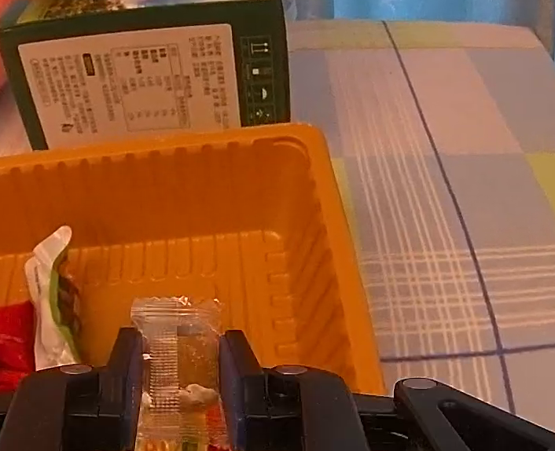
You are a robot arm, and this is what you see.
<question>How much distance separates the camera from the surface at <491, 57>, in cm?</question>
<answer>54.8</answer>
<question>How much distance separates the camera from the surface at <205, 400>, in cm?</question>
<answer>13.3</answer>
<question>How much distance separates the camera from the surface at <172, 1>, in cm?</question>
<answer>36.2</answer>
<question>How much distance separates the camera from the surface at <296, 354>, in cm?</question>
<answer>32.2</answer>
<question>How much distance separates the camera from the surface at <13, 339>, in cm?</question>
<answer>30.4</answer>
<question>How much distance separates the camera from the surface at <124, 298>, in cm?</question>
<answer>35.1</answer>
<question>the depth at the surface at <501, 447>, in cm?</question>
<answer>7.9</answer>
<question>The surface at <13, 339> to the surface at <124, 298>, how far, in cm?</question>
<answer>7.4</answer>
